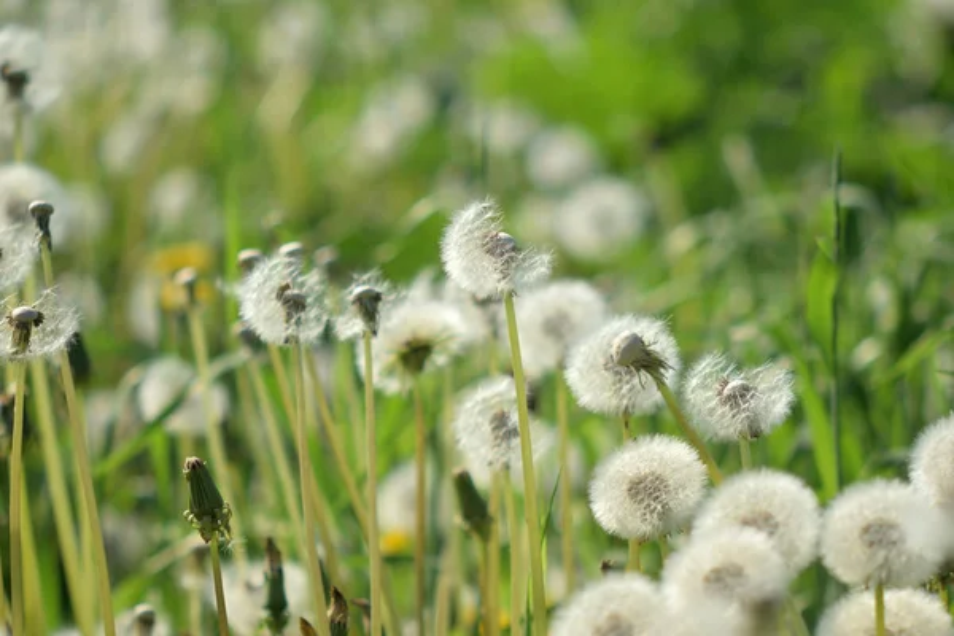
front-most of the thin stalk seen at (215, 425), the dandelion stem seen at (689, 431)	The dandelion stem
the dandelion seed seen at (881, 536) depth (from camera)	658 mm
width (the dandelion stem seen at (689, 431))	4 mm
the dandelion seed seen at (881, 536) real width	41 mm
